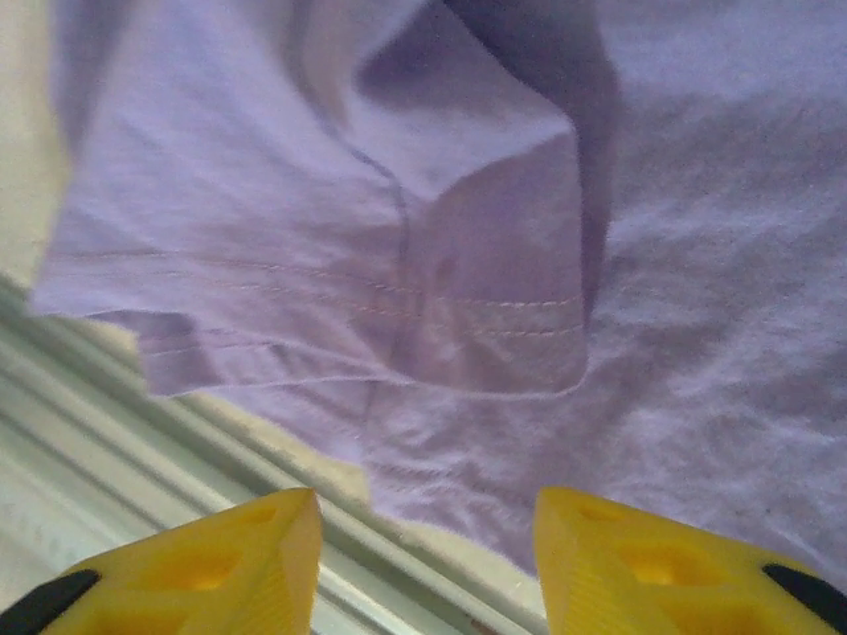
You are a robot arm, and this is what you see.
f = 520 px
[request] Lateral shift needed to align the end effector with the fabric seen at (704, 417)?
[reply] Right 6.6 cm.
[request] how far do I still have to push forward to be even with the fabric seen at (704, 417)
[reply] 3.1 cm.
